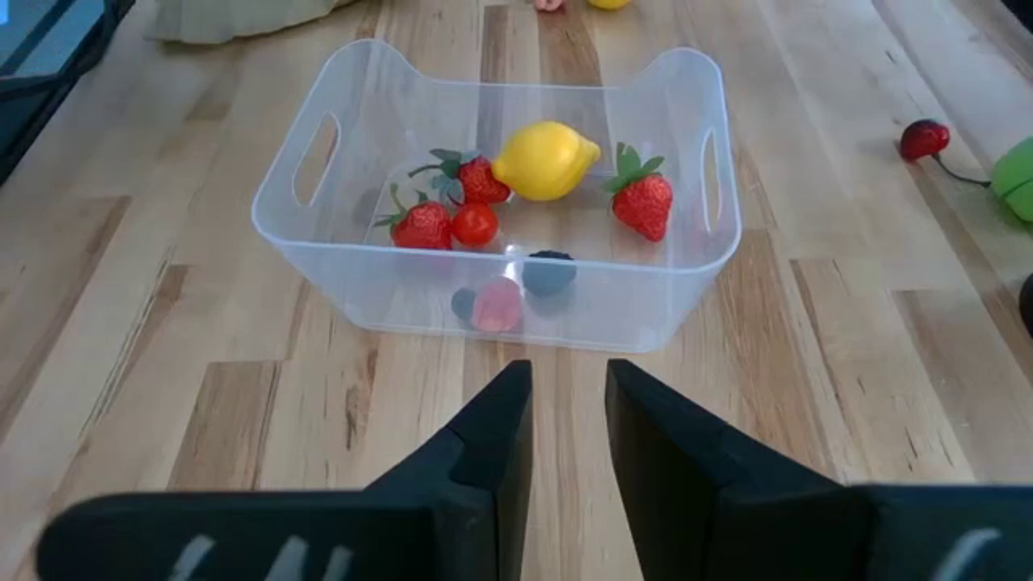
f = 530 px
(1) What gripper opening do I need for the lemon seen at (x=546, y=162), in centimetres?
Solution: Approximately 4.5 cm.
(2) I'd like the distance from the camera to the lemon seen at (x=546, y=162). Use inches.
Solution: Roughly 10.9 in from the viewpoint.
